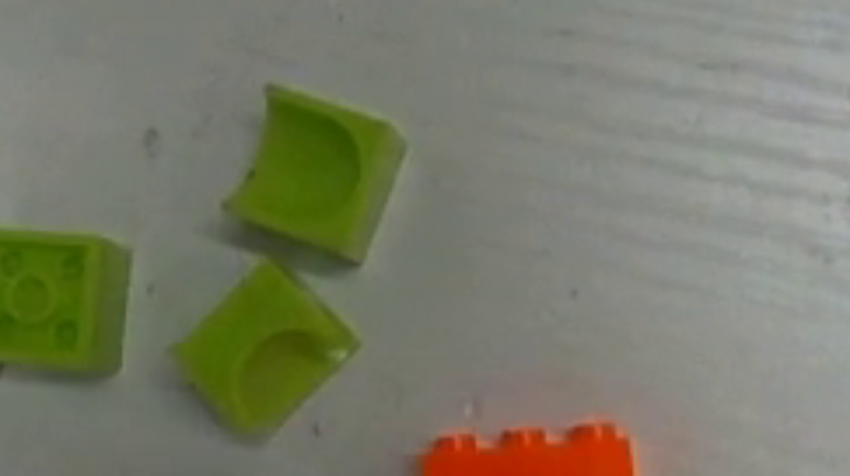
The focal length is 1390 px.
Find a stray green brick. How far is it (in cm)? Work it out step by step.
Pixel: (330, 159)
Opposite edges: (294, 236), (342, 105)
Apparent span = √((342 − 294)² + (236 − 105)²) = 140 px
True span ≈ 1.6 cm
Distance = focal length × true span / apparent span = 1390 × 1.6 / 140 = 15.9 cm
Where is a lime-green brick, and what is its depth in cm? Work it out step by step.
Pixel: (50, 292)
Opposite edges: (41, 367), (54, 231)
Apparent span = √((54 − 41)² + (367 − 231)²) = 137 px
True span ≈ 1.6 cm
Distance = focal length × true span / apparent span = 1390 × 1.6 / 137 = 16.2 cm
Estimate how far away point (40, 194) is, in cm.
17.8
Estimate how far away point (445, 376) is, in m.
0.166
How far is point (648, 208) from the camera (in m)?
0.161
